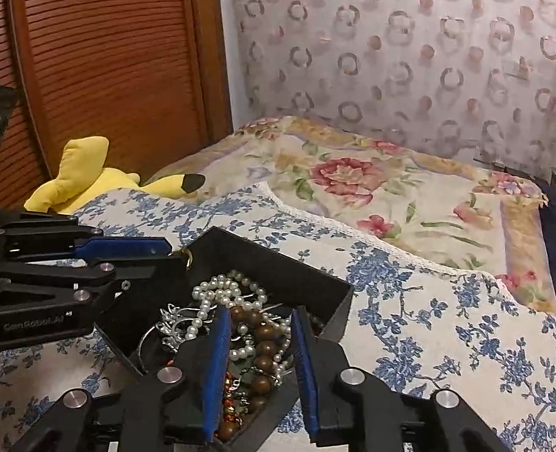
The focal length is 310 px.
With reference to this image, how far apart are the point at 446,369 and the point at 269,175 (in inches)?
35.26

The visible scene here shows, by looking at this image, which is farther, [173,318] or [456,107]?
[456,107]

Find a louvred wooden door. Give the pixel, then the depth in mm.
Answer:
(34, 49), 549 mm

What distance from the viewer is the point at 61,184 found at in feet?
1.775

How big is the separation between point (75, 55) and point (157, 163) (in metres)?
0.536

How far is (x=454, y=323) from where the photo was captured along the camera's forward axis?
22.7 centimetres

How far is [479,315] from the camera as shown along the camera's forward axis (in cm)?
22.8

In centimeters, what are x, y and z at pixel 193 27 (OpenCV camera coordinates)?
(-32.8, -81.2, 105.4)

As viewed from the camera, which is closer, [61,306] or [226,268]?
[61,306]

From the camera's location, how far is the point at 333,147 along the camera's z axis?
1.246m

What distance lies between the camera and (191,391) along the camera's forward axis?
2.81 inches

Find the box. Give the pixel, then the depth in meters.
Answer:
(329, 298), 0.210 meters

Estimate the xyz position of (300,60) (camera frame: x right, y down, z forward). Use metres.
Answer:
(0.157, -1.096, 1.866)

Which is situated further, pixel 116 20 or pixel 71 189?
pixel 116 20

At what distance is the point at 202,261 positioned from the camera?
0.253 m

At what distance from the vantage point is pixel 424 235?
0.772 m

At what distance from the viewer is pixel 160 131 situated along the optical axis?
3.597 ft

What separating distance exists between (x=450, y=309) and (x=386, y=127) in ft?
6.116

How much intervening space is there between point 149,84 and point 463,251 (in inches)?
44.60
